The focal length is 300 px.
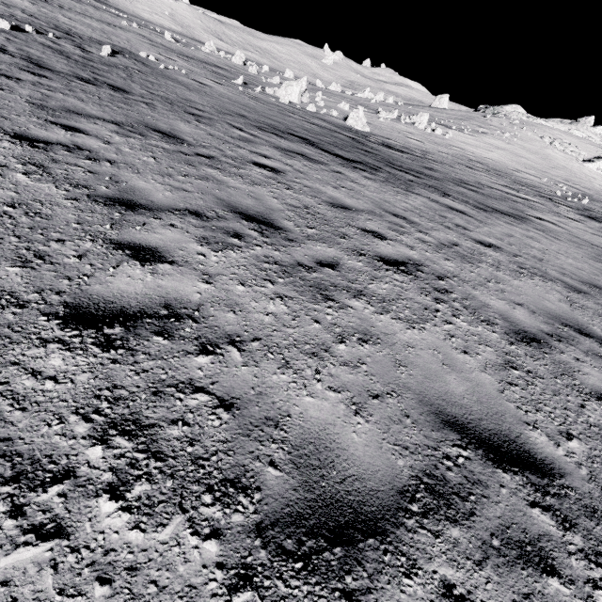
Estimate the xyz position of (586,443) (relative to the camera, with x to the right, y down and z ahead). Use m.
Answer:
(2.78, 1.39, 2.93)

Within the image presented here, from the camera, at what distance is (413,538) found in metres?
1.81

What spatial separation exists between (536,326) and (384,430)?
3882mm

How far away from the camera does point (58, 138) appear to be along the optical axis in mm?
4832

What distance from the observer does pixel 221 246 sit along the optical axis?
12.3 feet

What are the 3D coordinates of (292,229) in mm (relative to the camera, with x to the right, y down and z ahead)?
(-143, -1150, 4809)

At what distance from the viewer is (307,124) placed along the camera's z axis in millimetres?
15445

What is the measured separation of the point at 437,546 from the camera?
181 centimetres

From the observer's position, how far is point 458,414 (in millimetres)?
2721

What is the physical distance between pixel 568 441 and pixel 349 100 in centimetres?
4271

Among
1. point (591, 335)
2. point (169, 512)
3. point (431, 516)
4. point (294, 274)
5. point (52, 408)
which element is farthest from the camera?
point (591, 335)

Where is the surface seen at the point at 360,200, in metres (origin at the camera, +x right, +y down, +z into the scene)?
(1.45, -2.43, 7.32)

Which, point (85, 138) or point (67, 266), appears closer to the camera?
point (67, 266)

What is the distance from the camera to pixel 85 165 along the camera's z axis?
4379mm

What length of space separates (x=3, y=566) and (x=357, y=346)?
2.63m

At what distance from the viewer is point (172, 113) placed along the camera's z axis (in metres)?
8.54

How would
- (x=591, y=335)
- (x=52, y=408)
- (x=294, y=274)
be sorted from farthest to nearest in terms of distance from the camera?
(x=591, y=335), (x=294, y=274), (x=52, y=408)

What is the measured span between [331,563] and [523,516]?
152 centimetres

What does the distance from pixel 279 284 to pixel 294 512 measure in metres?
2.26

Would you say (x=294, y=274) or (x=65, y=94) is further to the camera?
(x=65, y=94)

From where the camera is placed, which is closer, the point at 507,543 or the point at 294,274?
the point at 507,543

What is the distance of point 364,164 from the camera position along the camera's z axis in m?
11.5

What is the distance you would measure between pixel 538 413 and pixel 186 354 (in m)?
3.47
